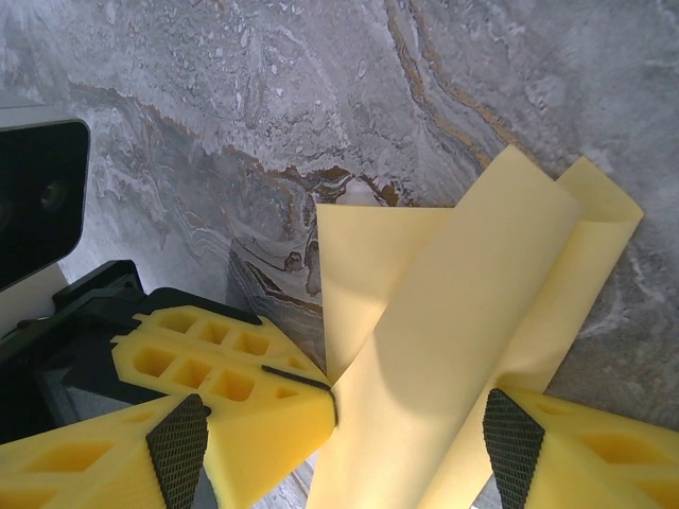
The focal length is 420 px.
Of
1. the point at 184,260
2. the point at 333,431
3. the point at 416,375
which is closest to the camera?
the point at 416,375

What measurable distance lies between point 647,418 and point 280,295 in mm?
106

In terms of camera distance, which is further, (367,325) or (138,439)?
(367,325)

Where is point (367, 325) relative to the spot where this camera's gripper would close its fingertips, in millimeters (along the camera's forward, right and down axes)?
(20, 6, -16)

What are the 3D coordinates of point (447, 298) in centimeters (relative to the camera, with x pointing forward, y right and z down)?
(8.8, 2.3, 0.9)

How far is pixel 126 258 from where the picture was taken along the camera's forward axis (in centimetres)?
24.8

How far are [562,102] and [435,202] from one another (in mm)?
32

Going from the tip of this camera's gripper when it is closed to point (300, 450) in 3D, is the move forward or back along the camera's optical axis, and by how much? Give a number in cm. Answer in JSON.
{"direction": "forward", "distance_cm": 2.5}

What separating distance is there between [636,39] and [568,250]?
3.6 cm

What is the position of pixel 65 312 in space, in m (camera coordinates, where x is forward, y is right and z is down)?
(0.127, -0.085, 0.018)

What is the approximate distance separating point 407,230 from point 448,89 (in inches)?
1.29

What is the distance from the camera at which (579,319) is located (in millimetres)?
79

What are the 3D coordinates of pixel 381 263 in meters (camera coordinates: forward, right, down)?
(0.107, 0.010, 0.002)

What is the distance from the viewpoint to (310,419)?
0.118 metres

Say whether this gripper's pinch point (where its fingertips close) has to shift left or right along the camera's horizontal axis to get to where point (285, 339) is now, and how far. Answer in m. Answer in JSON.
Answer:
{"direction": "left", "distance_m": 0.019}

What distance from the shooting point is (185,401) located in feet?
0.279

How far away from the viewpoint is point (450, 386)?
0.294ft

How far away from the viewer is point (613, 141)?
7.0cm

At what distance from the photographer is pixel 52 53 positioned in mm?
275

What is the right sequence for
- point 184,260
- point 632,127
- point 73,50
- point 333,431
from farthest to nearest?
point 73,50 > point 184,260 > point 333,431 > point 632,127

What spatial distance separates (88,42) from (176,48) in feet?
0.340

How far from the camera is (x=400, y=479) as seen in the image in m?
0.103

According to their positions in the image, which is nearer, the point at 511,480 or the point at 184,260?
the point at 511,480

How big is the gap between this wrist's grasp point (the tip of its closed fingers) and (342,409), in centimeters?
3.0

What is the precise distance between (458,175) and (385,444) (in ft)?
0.224

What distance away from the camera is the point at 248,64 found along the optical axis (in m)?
0.134

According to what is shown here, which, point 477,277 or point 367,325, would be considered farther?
point 367,325
